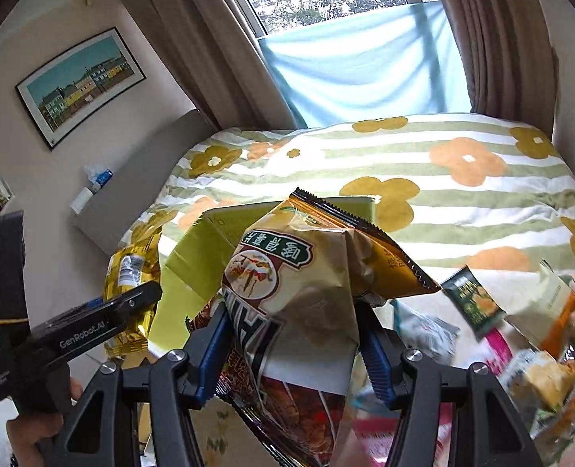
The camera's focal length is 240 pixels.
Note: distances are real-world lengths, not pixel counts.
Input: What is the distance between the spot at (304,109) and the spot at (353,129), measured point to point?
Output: 54.9 centimetres.
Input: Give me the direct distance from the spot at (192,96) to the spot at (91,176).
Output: 83.0 centimetres.
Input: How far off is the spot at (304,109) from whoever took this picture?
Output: 144.1 centimetres.
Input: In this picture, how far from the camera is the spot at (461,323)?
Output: 23.8 centimetres.
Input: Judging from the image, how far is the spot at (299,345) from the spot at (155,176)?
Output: 140.8 centimetres.
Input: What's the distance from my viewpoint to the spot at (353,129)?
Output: 104.0 centimetres.
